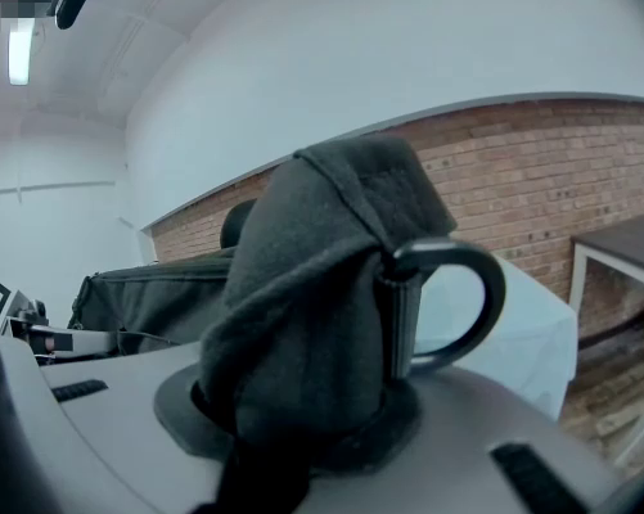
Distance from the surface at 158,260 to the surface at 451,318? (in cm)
About 271.5 cm.
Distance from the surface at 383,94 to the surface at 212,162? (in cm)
About 106.5 cm.
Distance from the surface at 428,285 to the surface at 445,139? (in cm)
About 64.2 cm.
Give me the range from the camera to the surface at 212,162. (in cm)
About 104.5 cm.
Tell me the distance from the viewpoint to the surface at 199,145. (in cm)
About 104.3 cm.
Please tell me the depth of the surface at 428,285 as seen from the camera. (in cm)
About 66.6 cm.
